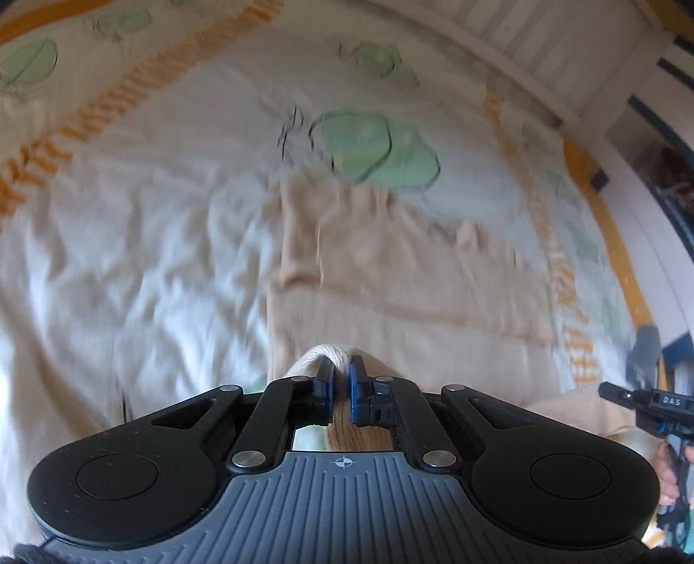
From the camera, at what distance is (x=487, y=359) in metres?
0.35

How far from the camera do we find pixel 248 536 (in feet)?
0.13

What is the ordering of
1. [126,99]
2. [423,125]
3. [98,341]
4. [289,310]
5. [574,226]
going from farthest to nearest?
[574,226], [423,125], [126,99], [289,310], [98,341]

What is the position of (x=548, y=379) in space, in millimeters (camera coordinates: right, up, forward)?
(291, -127, 379)

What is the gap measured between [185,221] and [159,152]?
0.13 meters

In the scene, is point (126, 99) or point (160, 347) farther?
point (126, 99)

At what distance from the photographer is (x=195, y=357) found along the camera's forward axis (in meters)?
0.23

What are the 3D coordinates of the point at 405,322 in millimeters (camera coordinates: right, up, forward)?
(65, -34, 336)

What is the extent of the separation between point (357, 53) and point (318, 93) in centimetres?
40.1

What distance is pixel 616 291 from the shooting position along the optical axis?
677 millimetres

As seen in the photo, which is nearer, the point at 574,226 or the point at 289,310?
the point at 289,310

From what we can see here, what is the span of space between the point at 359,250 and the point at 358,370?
251mm

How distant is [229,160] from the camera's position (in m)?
0.36

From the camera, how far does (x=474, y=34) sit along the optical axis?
0.86 metres

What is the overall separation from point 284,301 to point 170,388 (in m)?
0.13

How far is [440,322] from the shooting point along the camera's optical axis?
353mm

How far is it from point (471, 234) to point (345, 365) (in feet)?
1.28

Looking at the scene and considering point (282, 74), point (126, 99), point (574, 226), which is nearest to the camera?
point (126, 99)

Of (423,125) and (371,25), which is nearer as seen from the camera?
(423,125)

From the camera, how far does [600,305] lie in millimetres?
579

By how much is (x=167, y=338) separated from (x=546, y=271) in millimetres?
620

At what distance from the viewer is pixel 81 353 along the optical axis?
176 mm

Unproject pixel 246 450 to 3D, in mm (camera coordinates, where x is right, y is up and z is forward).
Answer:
(-21, -35, 62)
